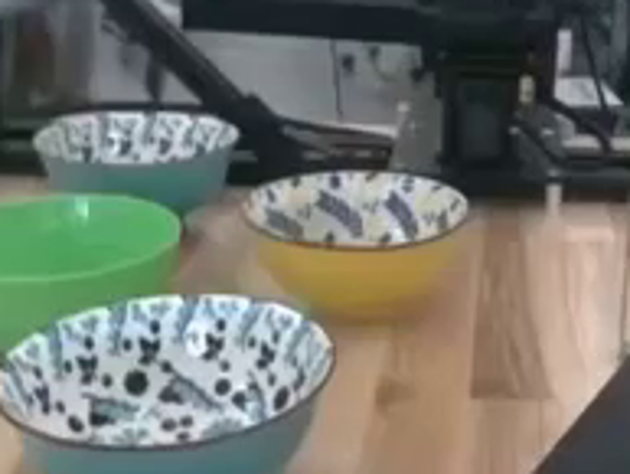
Prompt: Find which of the spot at pixel (x=435, y=158) and the spot at pixel (x=461, y=403) lies farther from the camera.
Response: the spot at pixel (x=435, y=158)

Prompt: How much is the distance from the spot at pixel (x=315, y=145) to the spot at pixel (x=458, y=204), in centimetres? Round it.
Response: 21 cm

Prompt: How far into the scene is the spot at pixel (x=363, y=299), counting from the camera, in centimetres? Round it.
Response: 57 cm

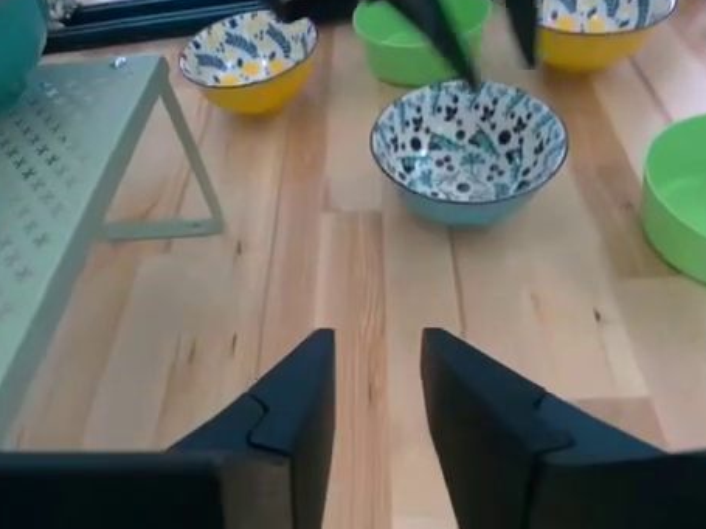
Prompt: Find which of the spot at pixel (x=292, y=328) and the spot at pixel (x=644, y=50) lies farther from the camera.
Response: the spot at pixel (x=644, y=50)

Prompt: How much is the distance from the spot at pixel (x=194, y=416) to the spot at pixel (x=292, y=328), in centimetres? Round it.
Response: 8 cm

Prompt: How far into the scene is the spot at pixel (x=194, y=416), counting from the camera, in centimetres? Round it.
Response: 28 cm

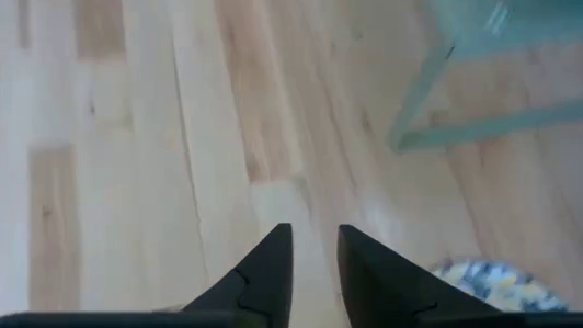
Prompt: How much is the distance from the spot at pixel (x=66, y=295) to the spot at pixel (x=351, y=212), in centimetres? Round it.
Response: 22 cm

Prompt: How far into the scene is the spot at pixel (x=243, y=237), counting from the camera, in centimetres? Round it.
Response: 27 cm

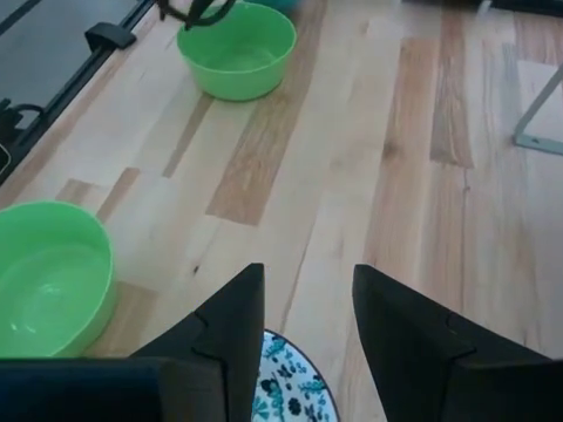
Prompt: How much is the distance from the spot at pixel (x=368, y=274) to the spot at pixel (x=359, y=374), in centimetres? Round it.
Response: 19 cm

Prompt: How far into the scene is the spot at pixel (x=368, y=274), counting from the camera, in centimetres? Round it.
Response: 10 cm

